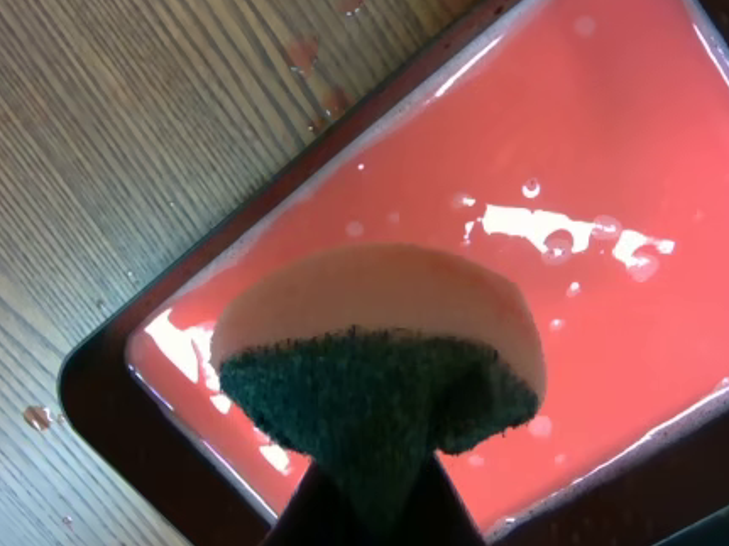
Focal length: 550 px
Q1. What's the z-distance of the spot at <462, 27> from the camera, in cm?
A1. Approx. 16.6 cm

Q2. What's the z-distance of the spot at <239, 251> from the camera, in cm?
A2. Approx. 21.8 cm

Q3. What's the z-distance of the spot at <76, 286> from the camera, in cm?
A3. Approx. 23.8 cm

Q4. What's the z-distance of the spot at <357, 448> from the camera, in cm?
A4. Approx. 7.1 cm

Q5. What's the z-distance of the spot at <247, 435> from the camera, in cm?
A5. Approx. 24.4 cm

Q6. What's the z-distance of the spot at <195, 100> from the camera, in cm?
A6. Approx. 21.1 cm

